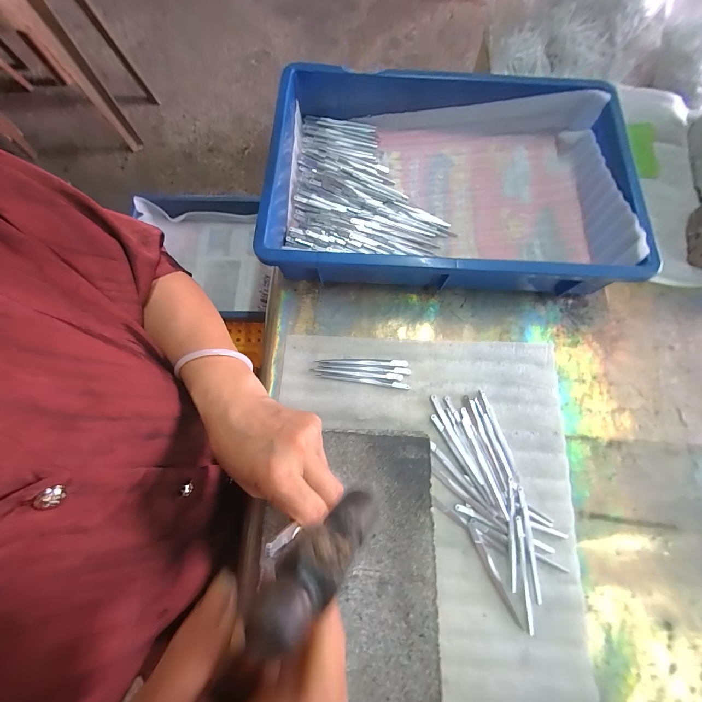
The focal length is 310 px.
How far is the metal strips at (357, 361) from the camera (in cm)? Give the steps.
Edge pixels: (317, 360), (408, 364)
Real size ≈ 10.9 cm
Apparent size = √((408 - 317)² + (364 - 360)²) = 91 px
Distance = focal length · real size / apparent size = 310 · 10.9 / 91 = 37.1 cm
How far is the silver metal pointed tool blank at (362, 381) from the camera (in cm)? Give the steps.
Edge pixels: (316, 373), (410, 387)
Real size ≈ 11.1 cm
Apparent size = √((410 - 316)² + (387 - 373)²) = 95 px
Distance = focal length · real size / apparent size = 310 · 11.1 / 95 = 36.2 cm
